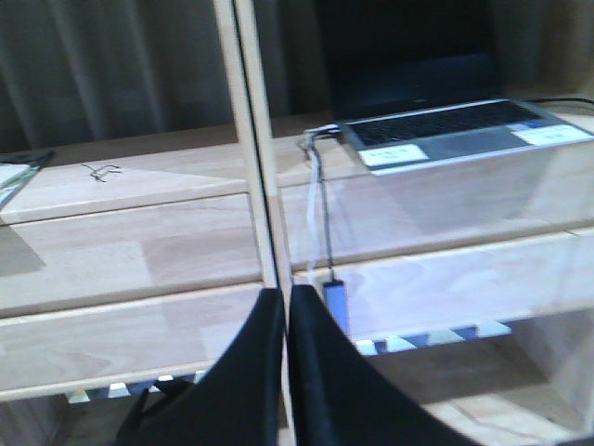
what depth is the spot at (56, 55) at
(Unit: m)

0.859 meters

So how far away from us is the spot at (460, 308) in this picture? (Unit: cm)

77.3 centimeters

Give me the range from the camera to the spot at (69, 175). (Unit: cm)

67.3 centimeters

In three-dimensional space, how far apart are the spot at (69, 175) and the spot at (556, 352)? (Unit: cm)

104.7 centimeters

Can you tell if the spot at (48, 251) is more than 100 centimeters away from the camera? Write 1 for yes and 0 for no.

0

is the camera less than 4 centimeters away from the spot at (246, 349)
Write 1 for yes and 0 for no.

0

